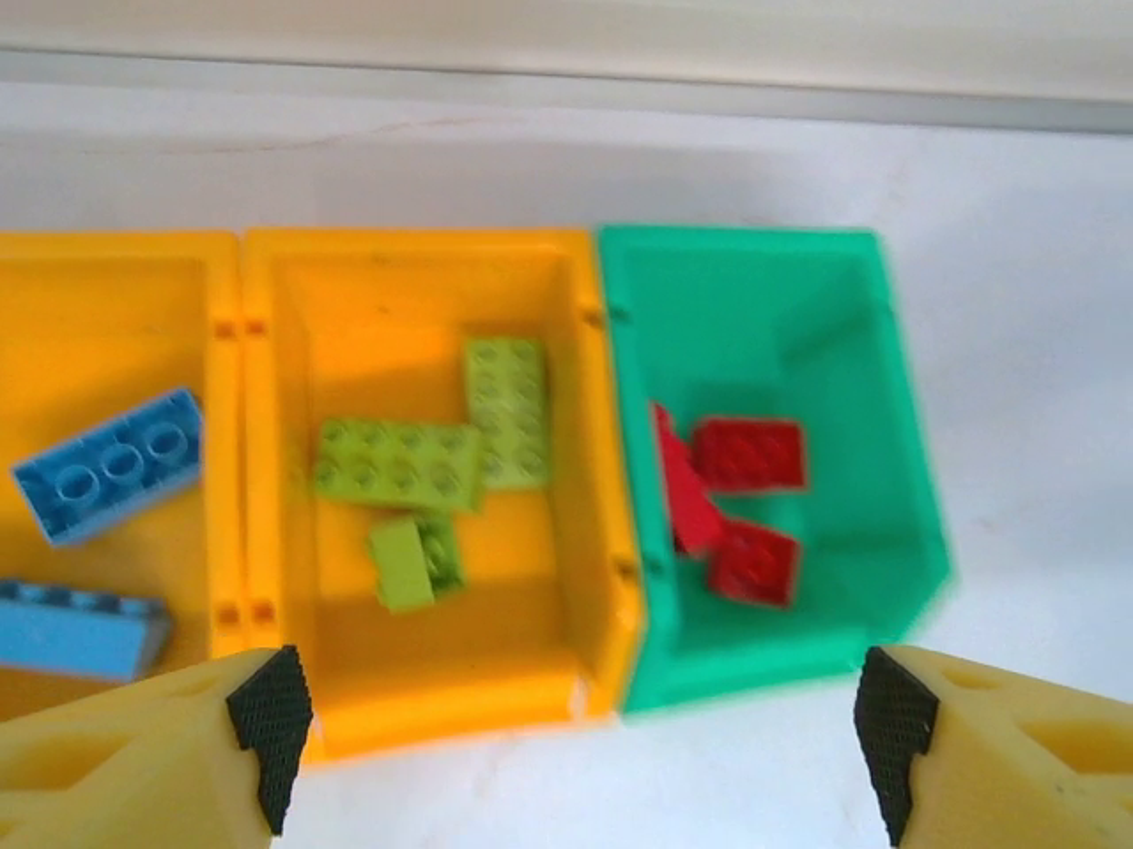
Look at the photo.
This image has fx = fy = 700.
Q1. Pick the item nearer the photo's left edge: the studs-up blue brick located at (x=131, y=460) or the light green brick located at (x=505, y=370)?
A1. the studs-up blue brick

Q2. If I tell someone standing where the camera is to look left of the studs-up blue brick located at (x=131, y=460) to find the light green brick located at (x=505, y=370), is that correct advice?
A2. no

